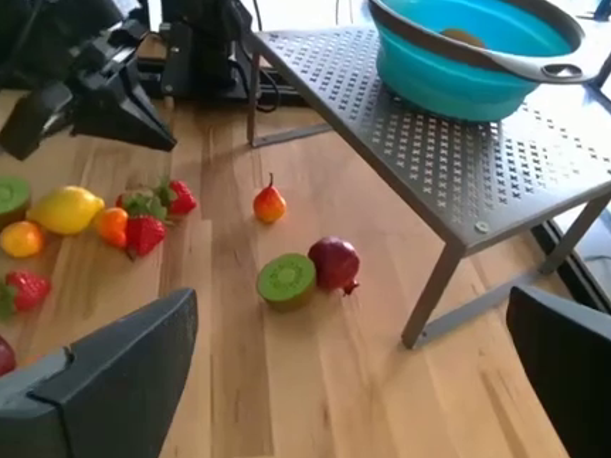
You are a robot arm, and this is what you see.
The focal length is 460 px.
Point (x=537, y=436) has a depth from the camera of 14 inches.
The depth of point (x=596, y=73) is 13 inches.
The depth of point (x=348, y=58) is 18 inches.
In this photo, of point (x=600, y=109) and point (x=513, y=116), the one closer to the camera is point (x=513, y=116).
The distance between the camera and point (x=131, y=194) comes out to 17 inches.
The camera sees point (x=604, y=204) at a depth of 16 inches.
